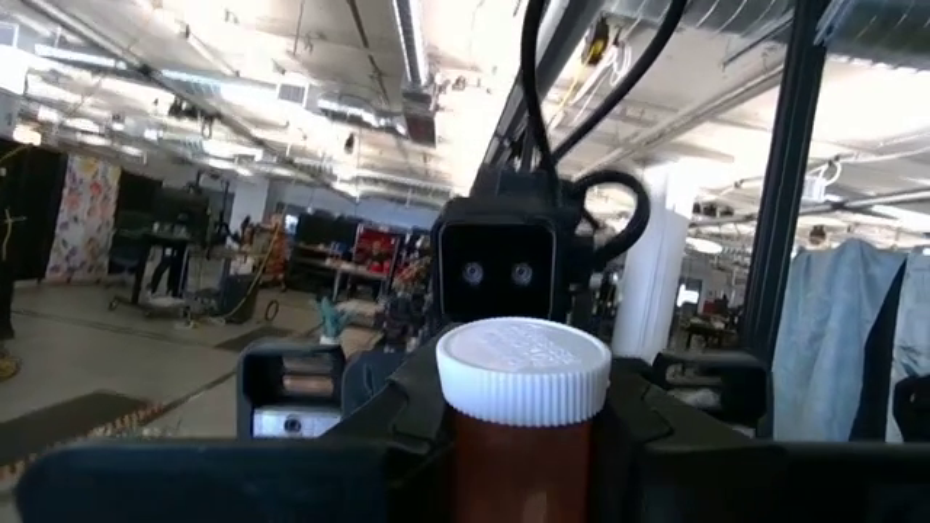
The separation between the fingertips and the reddish medicine bottle measures 0.039 m.
